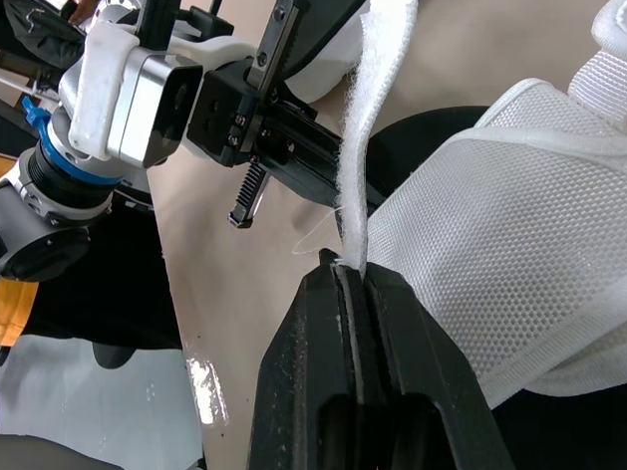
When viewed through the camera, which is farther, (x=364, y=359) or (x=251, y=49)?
(x=251, y=49)

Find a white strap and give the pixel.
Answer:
(366, 125)

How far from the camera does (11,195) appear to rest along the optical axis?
27.0 cm

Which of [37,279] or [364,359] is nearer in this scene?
[364,359]

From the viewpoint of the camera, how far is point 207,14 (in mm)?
205

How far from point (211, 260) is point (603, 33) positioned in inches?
9.92

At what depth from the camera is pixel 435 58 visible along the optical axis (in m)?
0.20

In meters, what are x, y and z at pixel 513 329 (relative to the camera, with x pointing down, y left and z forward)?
(0.027, -0.056, 0.109)

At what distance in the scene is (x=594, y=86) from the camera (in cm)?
14.1

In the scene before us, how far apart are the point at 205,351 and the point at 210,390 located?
0.03m

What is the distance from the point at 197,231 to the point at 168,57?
186mm

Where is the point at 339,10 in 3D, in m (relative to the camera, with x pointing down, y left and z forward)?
(-0.123, -0.014, 0.214)

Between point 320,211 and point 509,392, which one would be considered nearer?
point 509,392

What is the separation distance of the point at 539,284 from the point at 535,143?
0.166 feet

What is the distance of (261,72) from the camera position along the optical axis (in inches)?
6.77

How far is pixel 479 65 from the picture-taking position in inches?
7.27

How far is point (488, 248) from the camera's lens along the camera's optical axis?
120mm

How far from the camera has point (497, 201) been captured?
0.12 meters
